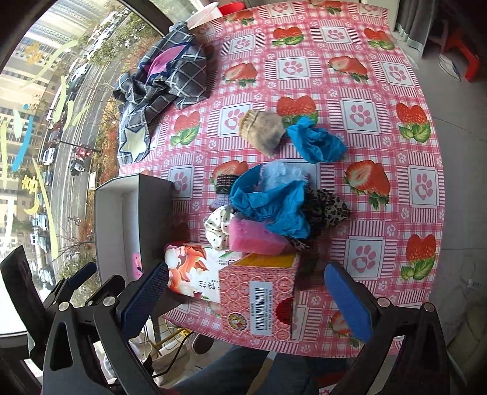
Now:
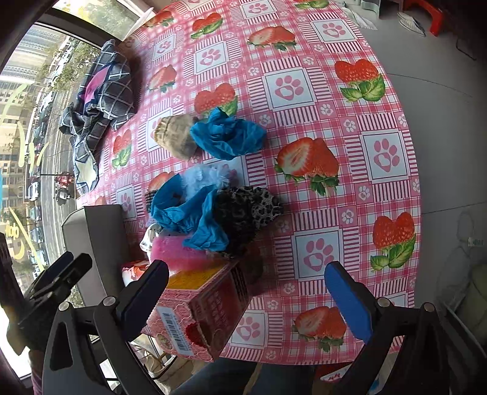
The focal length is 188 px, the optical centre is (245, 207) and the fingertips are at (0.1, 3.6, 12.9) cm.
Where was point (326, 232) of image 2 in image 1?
[373, 240]
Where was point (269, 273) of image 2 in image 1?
[320, 270]
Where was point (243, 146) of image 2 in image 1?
[329, 155]
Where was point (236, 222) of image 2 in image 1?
[314, 217]
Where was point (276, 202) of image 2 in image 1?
[345, 207]
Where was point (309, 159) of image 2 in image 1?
[369, 178]
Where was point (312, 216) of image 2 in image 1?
[365, 225]
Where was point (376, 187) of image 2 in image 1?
[413, 210]
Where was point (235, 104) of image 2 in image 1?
[316, 117]
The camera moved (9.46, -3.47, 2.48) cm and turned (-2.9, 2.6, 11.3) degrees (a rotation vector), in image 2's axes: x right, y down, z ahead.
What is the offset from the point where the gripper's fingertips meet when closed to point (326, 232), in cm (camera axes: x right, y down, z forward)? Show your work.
Match in image 1: (373, 240)
Lens distortion: too large to triangulate
Depth ≈ 24.2 cm
Right of the camera ≈ 11.3 cm
Down from the camera ≈ 3.5 cm
Offset = (right, down, depth) - fingertips = (11.3, 3.5, 24.2) - (0.1, 3.6, 12.9) = (11.2, -0.1, 11.3) cm
Is that point where the fingertips would close? no
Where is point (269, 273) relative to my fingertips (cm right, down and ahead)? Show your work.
Match in image 1: (320, 270)
Lens distortion: too large to triangulate
Depth ≈ 26.9 cm
Right of the camera ≈ 3.6 cm
Down from the camera ≈ 10.0 cm
Offset = (right, down, depth) - fingertips = (3.6, 10.0, 26.9) - (0.1, 3.6, 12.9) = (3.5, 6.4, 14.0) cm
Is that point where the fingertips would close? no
